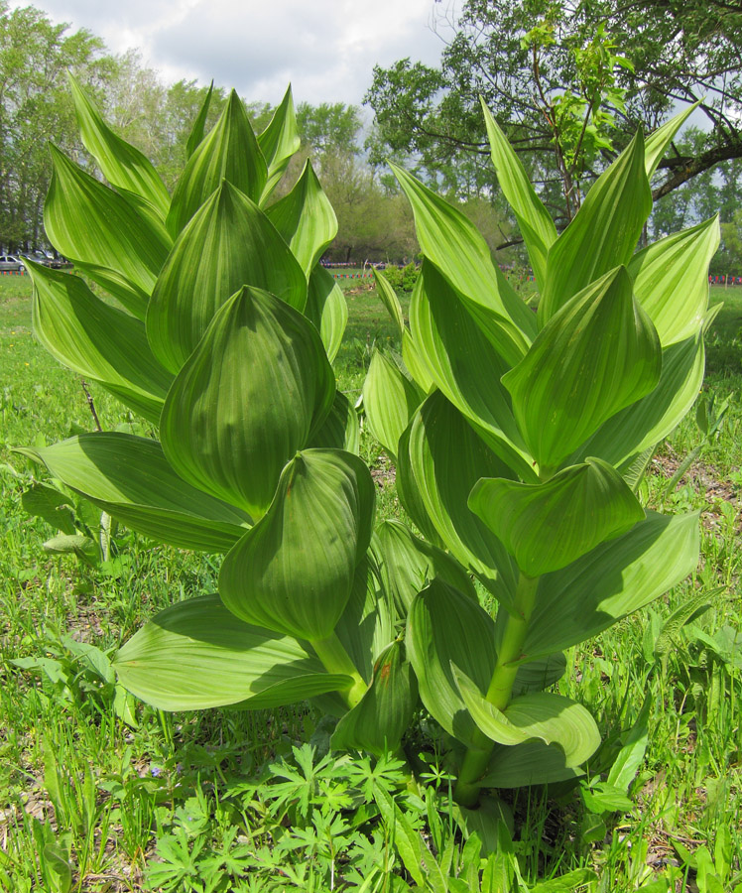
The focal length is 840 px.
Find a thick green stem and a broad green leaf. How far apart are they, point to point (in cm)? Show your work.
Thick green stem: at (499, 689), depth ≈ 70.4 cm
Broad green leaf: at (216, 661), depth ≈ 73.2 cm
Difference across the image ≈ 24.3 cm
Depth difference = 73.2 − 70.4 = 2.8 cm
Distance = √(difference across the image² + depth difference²) = √(24.3² + 2.8²) = 24.5 cm
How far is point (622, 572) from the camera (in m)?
0.675
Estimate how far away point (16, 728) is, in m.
0.952
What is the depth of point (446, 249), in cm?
62.2
